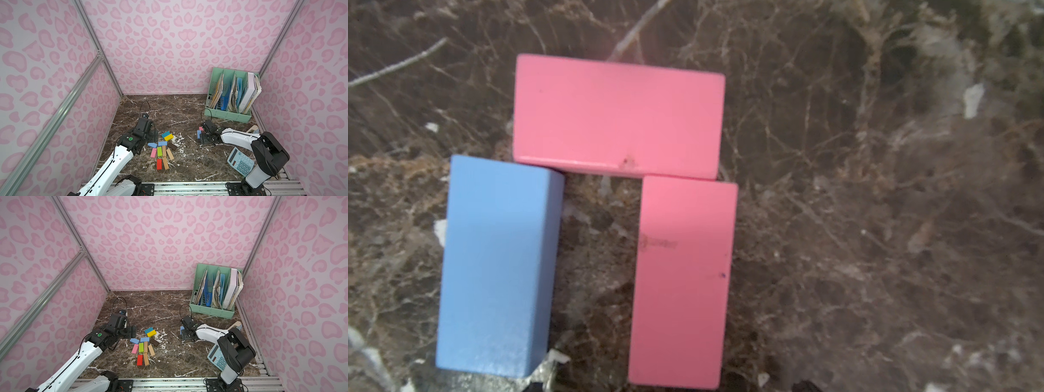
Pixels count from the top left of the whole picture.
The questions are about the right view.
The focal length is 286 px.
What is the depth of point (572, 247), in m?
0.100
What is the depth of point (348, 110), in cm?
9.5
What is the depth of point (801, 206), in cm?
10.2
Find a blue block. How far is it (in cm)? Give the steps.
Position in the image: (495, 262)
Endpoints: (487, 374), (508, 163)
Size in pixels = √((508 − 487)² + (374 − 163)²) = 212 px
True size ≈ 6.0 cm
Distance from the camera = focal length × true size ÷ size in pixels = 286 × 6.0 ÷ 212 = 8.1 cm
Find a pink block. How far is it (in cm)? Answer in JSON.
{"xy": [618, 115], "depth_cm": 8.3}
